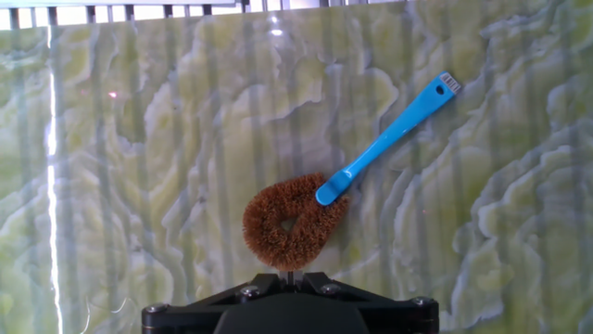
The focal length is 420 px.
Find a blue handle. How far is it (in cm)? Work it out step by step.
Location: (443, 87)
Endpoints: (352, 178), (452, 78)
Apparent span = √((452 - 352)² + (178 - 78)²) = 141 px
Physical span ≈ 13.9 cm
Depth = focal length · physical span / apparent span = 420 · 13.9 / 141 = 41.4 cm
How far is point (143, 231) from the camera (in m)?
0.431
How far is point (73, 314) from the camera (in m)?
0.431
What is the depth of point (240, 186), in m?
0.429
